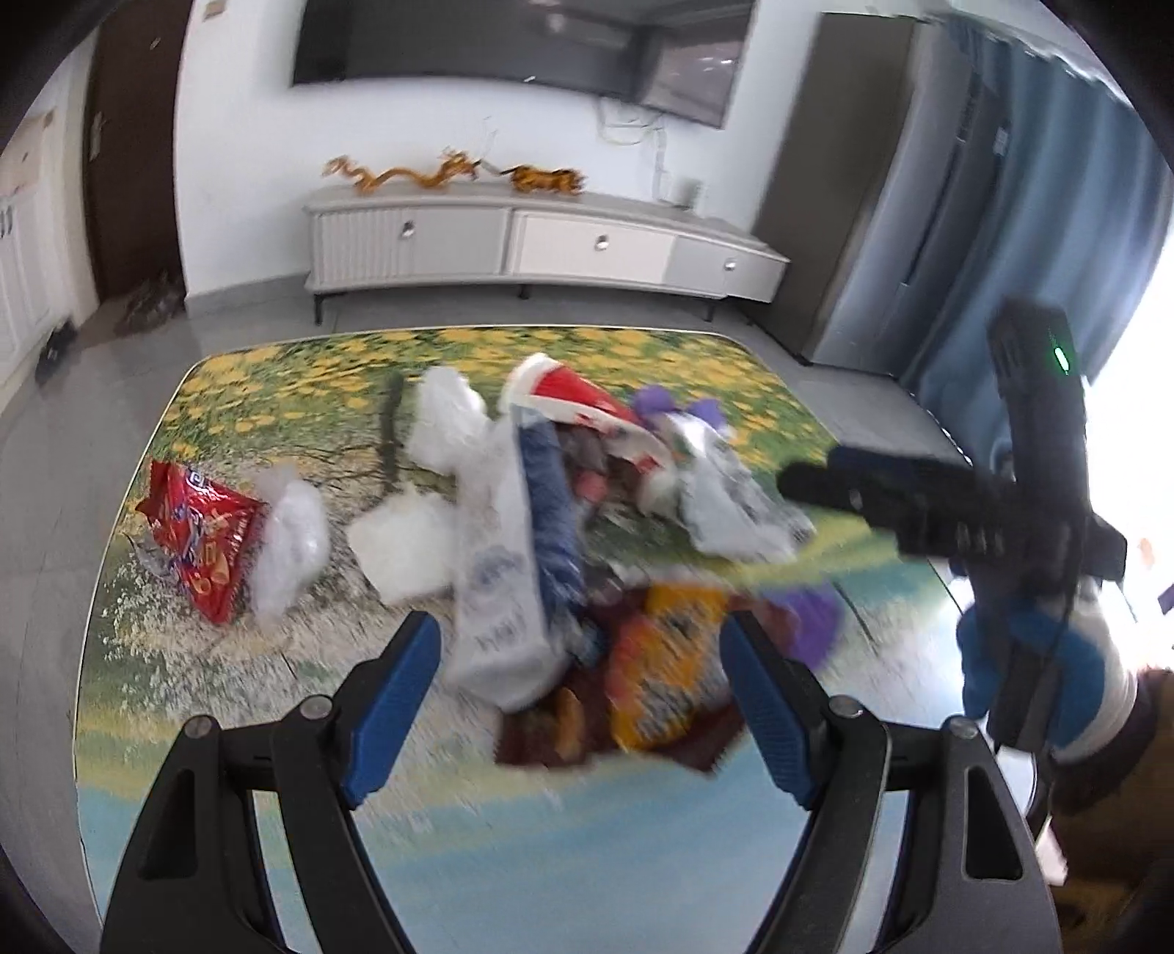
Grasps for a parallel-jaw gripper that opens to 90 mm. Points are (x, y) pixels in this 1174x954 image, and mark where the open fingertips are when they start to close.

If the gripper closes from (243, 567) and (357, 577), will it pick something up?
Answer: Yes

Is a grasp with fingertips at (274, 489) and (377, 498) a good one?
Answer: No

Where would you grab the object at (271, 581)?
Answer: [[247, 549], [365, 559]]

